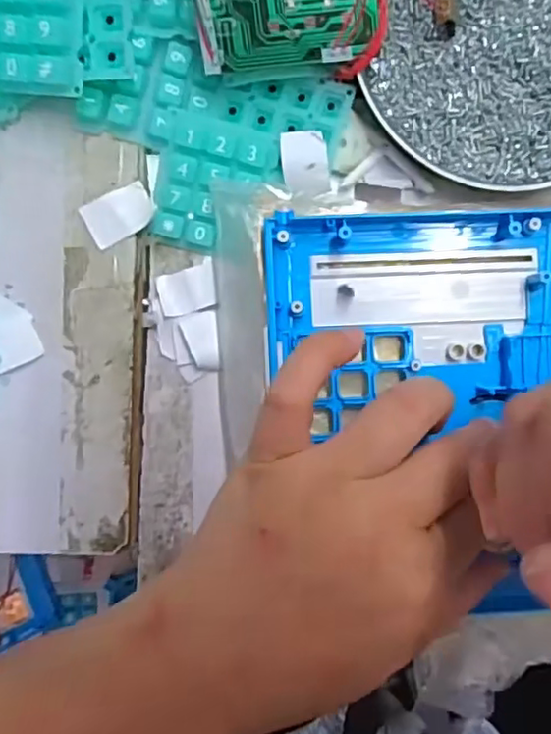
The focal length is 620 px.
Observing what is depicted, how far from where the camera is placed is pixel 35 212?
28.2 centimetres

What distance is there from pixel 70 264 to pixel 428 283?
0.514ft

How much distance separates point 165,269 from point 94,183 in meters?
0.048

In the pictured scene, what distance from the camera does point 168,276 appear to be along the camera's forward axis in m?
0.289

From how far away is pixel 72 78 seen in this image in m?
0.252

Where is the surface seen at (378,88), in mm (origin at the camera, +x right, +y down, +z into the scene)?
(47, -125, 270)

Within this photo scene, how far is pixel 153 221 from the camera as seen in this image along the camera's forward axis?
0.279 m

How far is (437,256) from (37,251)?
17.4cm

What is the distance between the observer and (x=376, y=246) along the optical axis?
10.12 inches

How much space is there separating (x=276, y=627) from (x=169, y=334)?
5.54 inches

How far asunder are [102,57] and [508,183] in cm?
18.3

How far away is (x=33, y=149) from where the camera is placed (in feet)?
0.927

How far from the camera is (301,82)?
0.898 ft

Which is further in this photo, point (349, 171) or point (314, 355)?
point (349, 171)

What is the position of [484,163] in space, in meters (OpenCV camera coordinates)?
(0.097, -0.094, 0.275)

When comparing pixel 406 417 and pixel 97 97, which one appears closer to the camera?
pixel 406 417

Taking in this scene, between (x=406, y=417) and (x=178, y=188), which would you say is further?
(x=178, y=188)

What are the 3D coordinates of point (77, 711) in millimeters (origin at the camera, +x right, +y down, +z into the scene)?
(-60, 105, 204)

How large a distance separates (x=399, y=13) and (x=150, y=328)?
183mm

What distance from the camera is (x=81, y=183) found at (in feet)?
0.923

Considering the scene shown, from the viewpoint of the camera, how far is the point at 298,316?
257 mm
